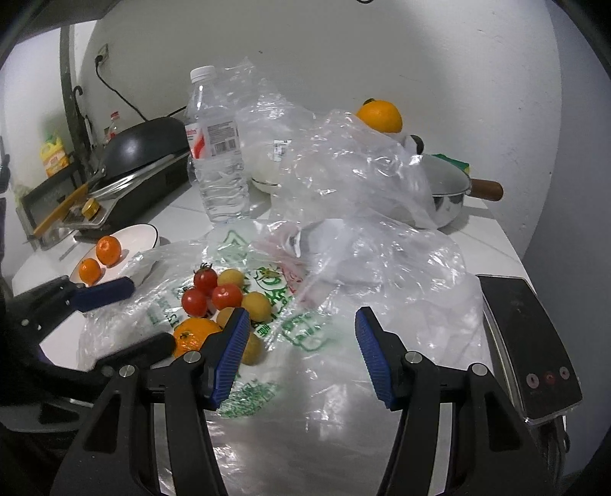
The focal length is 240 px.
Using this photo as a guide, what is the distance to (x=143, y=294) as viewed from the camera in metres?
0.208

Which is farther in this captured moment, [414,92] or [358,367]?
[414,92]

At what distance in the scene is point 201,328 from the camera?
151 mm

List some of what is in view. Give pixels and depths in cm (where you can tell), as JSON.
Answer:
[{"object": "black smartphone", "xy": [530, 343]}, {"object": "tangerine", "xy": [194, 336], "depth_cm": 14.5}, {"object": "orange", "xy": [379, 116], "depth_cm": 37.2}, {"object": "pot", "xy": [446, 187], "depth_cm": 26.9}, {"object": "wok", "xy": [145, 140], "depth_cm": 40.9}]

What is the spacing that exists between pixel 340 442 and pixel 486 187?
0.339 metres

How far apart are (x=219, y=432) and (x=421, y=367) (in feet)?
0.456

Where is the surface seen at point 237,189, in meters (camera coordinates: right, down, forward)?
(-0.085, -0.079, 0.295)

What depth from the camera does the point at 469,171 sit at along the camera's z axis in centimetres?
40.7

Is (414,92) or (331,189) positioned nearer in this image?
(331,189)

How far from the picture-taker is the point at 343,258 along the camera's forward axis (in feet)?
0.601

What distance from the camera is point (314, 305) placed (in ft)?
0.605

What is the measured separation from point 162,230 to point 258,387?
1.047ft

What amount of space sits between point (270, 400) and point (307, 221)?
14.8cm

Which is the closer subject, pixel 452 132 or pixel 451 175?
pixel 451 175

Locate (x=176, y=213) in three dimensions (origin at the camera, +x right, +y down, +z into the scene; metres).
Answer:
(-0.235, -0.067, 0.393)

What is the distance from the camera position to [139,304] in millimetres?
202

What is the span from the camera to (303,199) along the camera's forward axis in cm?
21.2

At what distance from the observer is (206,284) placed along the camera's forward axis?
0.689 ft
